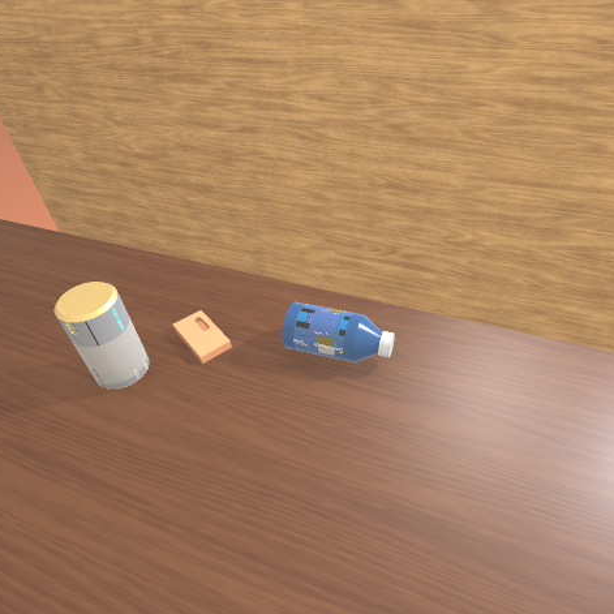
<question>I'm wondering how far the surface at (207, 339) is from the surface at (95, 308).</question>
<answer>14.9 centimeters</answer>
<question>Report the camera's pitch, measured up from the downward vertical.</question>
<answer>48°</answer>
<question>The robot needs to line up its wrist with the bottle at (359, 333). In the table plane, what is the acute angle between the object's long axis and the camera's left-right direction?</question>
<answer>20°</answer>
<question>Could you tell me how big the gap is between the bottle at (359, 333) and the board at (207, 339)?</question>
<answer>7.5 centimeters</answer>
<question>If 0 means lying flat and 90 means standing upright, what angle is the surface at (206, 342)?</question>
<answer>0°</answer>
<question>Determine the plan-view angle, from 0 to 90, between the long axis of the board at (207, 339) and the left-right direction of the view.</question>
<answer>52°</answer>
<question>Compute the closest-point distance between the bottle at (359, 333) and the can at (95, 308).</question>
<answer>17.3 centimeters</answer>
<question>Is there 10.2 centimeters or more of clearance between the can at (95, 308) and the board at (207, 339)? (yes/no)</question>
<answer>No</answer>
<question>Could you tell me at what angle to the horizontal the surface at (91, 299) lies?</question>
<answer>0°</answer>
